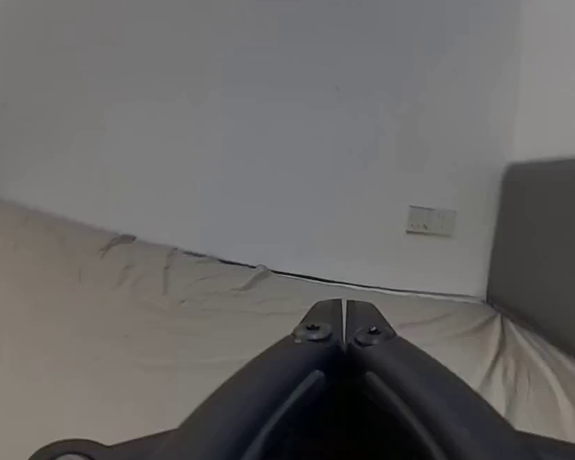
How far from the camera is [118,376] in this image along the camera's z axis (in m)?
0.598

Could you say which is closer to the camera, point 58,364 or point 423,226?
point 58,364

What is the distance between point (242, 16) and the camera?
1.289 meters

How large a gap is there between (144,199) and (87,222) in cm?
26.2

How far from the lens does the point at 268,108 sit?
132.2 cm

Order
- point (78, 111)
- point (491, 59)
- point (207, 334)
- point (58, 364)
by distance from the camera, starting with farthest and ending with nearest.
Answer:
point (78, 111)
point (491, 59)
point (207, 334)
point (58, 364)

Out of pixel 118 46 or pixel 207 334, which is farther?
pixel 118 46

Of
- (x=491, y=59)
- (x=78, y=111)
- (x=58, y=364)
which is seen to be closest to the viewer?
(x=58, y=364)

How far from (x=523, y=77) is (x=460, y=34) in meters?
0.295

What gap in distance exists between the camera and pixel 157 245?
1.407 metres

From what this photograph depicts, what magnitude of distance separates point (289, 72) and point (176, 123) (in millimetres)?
443

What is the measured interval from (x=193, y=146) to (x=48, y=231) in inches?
23.90

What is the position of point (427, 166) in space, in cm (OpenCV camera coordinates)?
(48.3, -21.0, 130.5)

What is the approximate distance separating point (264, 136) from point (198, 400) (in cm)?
94.4

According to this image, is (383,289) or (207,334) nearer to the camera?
(207,334)

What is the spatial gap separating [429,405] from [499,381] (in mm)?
868

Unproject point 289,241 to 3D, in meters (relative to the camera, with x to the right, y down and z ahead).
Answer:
(0.005, 0.040, 1.367)

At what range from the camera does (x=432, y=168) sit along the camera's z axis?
1305 mm

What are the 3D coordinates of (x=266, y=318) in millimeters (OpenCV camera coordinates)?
(-57, 228, 1017)

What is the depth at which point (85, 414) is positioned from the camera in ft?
1.567

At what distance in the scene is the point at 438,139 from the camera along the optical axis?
1291mm

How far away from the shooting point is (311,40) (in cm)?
128.3

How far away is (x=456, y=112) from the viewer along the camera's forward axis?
1.275 m
